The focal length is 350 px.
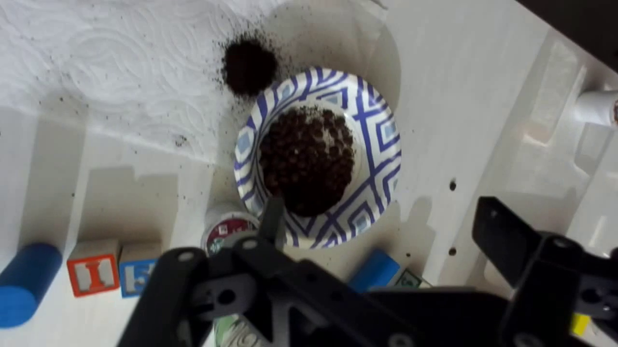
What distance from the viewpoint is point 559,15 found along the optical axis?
426 millimetres

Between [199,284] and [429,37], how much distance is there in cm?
32.7

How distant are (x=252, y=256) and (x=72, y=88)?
225 mm

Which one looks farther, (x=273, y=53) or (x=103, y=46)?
(x=273, y=53)

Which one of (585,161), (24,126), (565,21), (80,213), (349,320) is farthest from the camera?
(585,161)

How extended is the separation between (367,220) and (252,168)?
11.4cm

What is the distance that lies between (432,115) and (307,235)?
183 millimetres

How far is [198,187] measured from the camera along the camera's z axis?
11.76 inches

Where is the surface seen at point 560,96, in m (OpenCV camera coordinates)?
(0.300, -0.095, 0.428)

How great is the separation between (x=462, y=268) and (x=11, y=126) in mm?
464

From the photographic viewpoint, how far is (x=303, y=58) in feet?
0.994

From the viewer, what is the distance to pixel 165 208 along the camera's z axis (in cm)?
29.3

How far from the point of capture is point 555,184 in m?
0.465

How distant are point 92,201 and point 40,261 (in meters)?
0.052

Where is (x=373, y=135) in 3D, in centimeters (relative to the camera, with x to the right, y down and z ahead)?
(5.6, -3.6, 32.2)

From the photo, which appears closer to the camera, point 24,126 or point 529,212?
point 24,126

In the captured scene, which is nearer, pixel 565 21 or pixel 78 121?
pixel 78 121

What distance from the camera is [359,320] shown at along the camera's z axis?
0.074 meters

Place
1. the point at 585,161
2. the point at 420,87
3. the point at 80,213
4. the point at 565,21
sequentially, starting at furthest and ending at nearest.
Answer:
the point at 585,161 → the point at 565,21 → the point at 420,87 → the point at 80,213

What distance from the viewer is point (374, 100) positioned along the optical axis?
29.7cm

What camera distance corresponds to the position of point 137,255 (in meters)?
0.271

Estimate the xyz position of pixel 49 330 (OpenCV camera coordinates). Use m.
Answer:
(-0.210, 0.125, 0.284)

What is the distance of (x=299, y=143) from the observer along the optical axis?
1.027ft
